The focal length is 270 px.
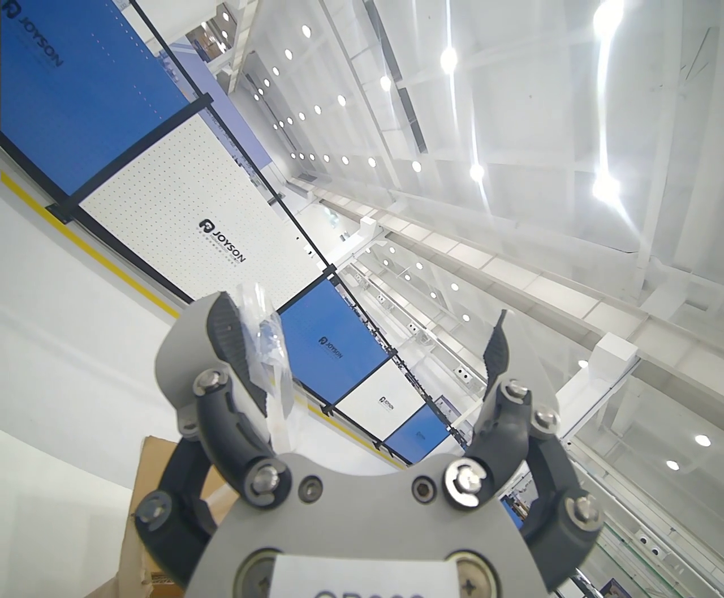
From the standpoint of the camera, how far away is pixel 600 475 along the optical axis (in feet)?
28.966

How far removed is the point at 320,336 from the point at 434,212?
10.114 meters

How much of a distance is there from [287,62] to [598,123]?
1319.6 cm

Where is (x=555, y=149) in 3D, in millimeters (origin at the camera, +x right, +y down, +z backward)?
(4548, -3694, -6427)

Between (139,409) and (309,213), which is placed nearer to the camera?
(139,409)

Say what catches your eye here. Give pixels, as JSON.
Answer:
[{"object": "clear plastic bag", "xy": [266, 341]}]

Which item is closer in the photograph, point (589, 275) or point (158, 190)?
point (158, 190)

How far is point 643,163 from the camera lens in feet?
16.820

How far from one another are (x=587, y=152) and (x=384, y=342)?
6757 mm

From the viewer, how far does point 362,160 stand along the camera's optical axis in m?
12.983

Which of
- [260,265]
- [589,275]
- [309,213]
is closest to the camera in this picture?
[260,265]

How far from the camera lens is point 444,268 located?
1168.4 cm

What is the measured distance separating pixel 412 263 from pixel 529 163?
7.170 metres

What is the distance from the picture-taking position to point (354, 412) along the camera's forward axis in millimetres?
3461

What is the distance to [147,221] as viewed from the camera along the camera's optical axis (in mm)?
1749

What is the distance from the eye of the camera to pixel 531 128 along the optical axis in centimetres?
656.2

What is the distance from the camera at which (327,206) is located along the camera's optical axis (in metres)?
15.172

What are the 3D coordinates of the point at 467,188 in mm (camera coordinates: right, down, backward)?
(3392, -3848, -9406)
